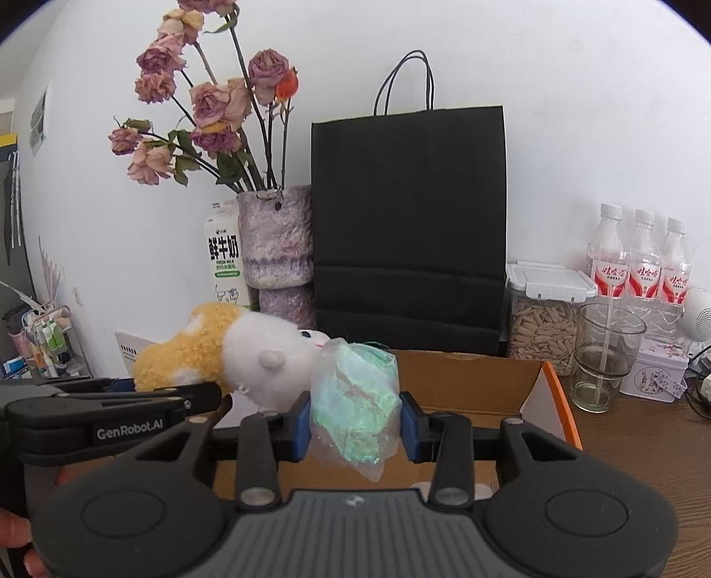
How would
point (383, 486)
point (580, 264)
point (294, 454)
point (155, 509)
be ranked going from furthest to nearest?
1. point (580, 264)
2. point (383, 486)
3. point (294, 454)
4. point (155, 509)

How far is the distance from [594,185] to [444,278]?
0.278 m

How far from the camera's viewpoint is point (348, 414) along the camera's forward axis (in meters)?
0.123

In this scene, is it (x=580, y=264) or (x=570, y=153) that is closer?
(x=570, y=153)

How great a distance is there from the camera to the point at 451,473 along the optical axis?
6.4cm

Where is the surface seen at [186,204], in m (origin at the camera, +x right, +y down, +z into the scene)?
(-0.390, -0.267, 0.653)

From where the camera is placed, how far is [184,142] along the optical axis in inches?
16.89

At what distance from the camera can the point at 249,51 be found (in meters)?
0.457

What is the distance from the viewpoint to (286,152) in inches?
20.19

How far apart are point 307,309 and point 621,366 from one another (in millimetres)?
449

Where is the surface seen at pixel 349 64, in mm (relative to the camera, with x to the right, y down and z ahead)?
(-11, -415, 416)

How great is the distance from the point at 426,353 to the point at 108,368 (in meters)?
1.512

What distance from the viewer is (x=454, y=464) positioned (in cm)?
6.8

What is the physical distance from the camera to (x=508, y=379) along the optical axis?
30.6 centimetres

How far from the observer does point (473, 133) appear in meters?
0.304

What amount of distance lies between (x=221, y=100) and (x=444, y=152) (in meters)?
0.269

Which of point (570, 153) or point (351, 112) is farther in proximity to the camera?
point (351, 112)

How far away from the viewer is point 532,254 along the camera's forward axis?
1.416ft

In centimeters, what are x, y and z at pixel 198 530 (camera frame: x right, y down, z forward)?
(-2.6, 3.5, 4.2)

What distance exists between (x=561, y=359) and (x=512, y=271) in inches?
5.22

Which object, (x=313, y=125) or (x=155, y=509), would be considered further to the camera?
(x=313, y=125)

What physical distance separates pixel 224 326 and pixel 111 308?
3.719ft

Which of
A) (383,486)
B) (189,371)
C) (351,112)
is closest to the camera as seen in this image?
(189,371)
